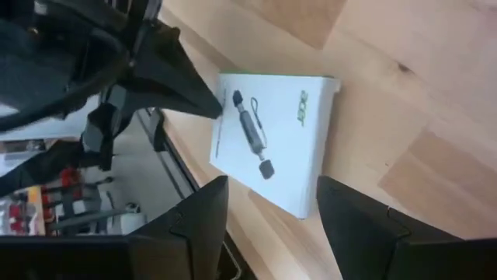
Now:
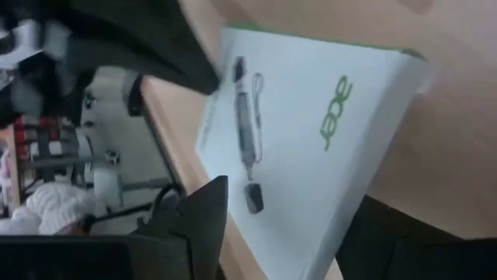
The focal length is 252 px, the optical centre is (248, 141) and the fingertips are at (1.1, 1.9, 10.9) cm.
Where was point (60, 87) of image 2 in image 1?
[112, 128]
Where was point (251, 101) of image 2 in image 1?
[251, 115]
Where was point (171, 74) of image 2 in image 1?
[189, 107]
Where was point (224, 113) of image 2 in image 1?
[229, 128]
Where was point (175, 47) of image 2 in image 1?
[189, 88]
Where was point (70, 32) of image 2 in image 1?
[125, 90]
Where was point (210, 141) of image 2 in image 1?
[222, 150]
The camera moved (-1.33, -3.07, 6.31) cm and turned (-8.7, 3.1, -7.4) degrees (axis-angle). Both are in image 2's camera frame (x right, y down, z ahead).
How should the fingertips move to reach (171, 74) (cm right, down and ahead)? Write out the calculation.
Match in image 1: (189, 107)
Lens distortion: small
Without the rotation = (189, 107) rotated by (8.7, -3.1, 7.4) degrees = (180, 57)
Disparity in y = 57 - 74 = -17 px
Pixels from centre = 57 - 141 = -84 px
Depth = (focal length × move down - pixels from centre × move ahead) / disparity = (252 × (-3.07) - (-84) × 6.31) / (-17) = (-773.64 - (-530.04)) / (-17) = -243.6 / (-17) = 14.3 cm
Right of the camera = (x - centre x) × depth / focal length = (171 - 248) × 14.3 / 252 = -4.4 cm
Down from the camera = (y - centre y) × depth / focal length = (74 - 141) × 14.3 / 252 = -3.8 cm
From the fingertips = (right, down, depth) - fingertips = (-4.4, -3.8, 14.3) - (1.1, 1.9, 10.9) = (-5.5, -5.7, 3.4) cm
Would the fingertips close on that exact spot? no
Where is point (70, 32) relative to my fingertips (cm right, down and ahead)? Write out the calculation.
Match in image 1: (125, 90)
Lens distortion: small
Without the rotation = (125, 90) rotated by (8.7, -3.1, 7.4) degrees = (112, 29)
Disparity in x = 112 - 70 = 42 px
Pixels from centre = 112 - 248 = -136 px
Depth = (focal length × move right - pixels from centre × move ahead) / disparity = (252 × (-1.33) - (-136) × 6.31) / 42 = (-335.16 - (-858.16)) / 42 = 523 / 42 = 12.5 cm
Right of the camera ≈ -9.0 cm
Down from the camera ≈ -5.5 cm
From the fingertips = (right, down, depth) - fingertips = (-9.0, -5.5, 12.5) - (1.1, 1.9, 10.9) = (-10.1, -7.4, 1.6) cm
Would the fingertips close on that exact spot? no
